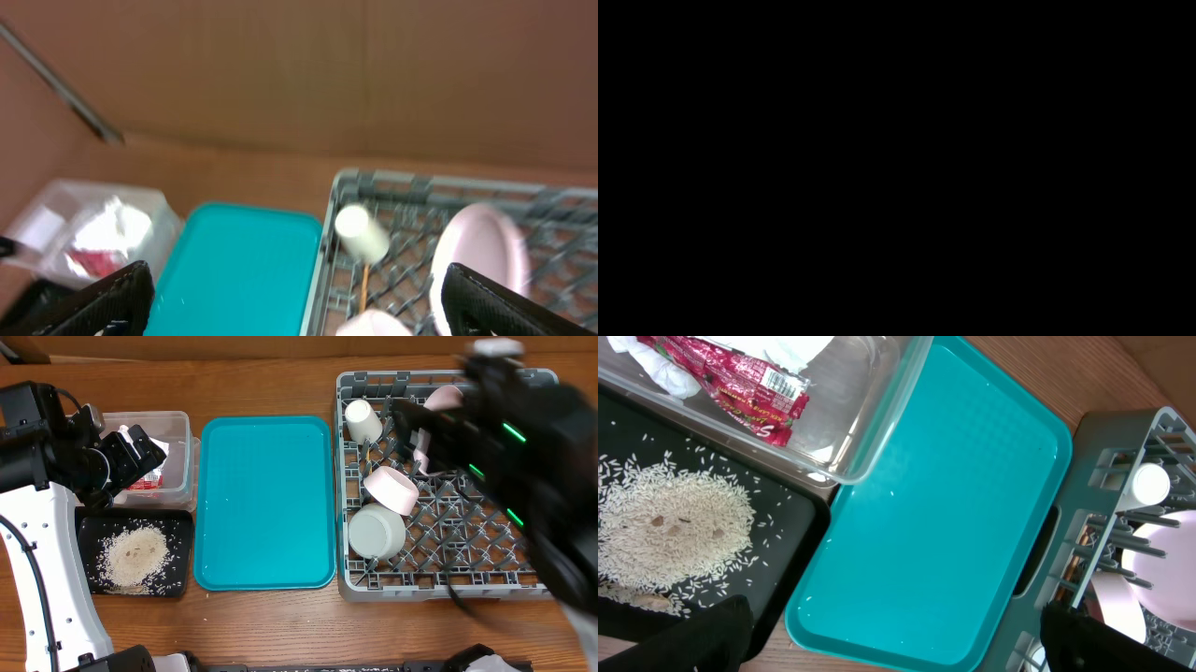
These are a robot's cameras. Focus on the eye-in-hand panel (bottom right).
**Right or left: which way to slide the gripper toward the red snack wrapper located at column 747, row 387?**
From what I can see, left.

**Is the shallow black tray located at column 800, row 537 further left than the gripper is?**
yes

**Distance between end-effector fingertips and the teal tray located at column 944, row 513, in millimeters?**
The fingertips are 318 mm from the teal tray located at column 944, row 513.

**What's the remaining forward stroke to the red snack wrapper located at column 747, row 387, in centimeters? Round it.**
About 21 cm.

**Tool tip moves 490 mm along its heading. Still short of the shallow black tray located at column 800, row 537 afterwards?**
no

